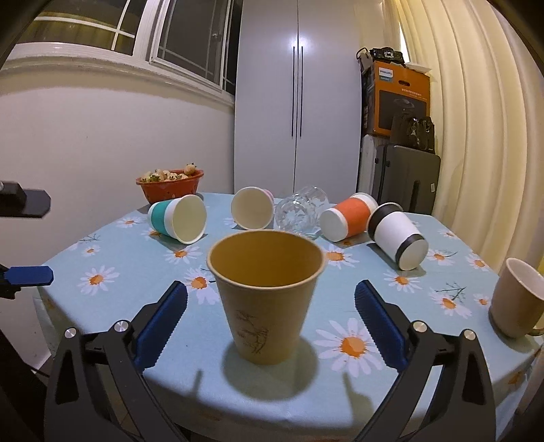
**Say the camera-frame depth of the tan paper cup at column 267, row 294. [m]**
Looking through the camera, the tan paper cup at column 267, row 294 is about 0.096 metres away.

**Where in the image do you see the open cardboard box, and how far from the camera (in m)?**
I can't tell, because I don't see any open cardboard box.

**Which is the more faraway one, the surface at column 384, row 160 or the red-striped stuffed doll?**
I can't tell, because I don't see any red-striped stuffed doll.

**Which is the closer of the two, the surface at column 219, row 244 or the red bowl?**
Of the two, the surface at column 219, row 244 and the red bowl, the one nearest the camera is the surface at column 219, row 244.

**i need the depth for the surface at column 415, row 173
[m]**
From where the picture was taken, the surface at column 415, row 173 is about 0.954 metres away.

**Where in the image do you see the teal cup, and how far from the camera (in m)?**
column 179, row 219, 0.286 metres

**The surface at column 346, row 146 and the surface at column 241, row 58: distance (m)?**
A straight line from the surface at column 346, row 146 to the surface at column 241, row 58 would be 1.156 metres long.

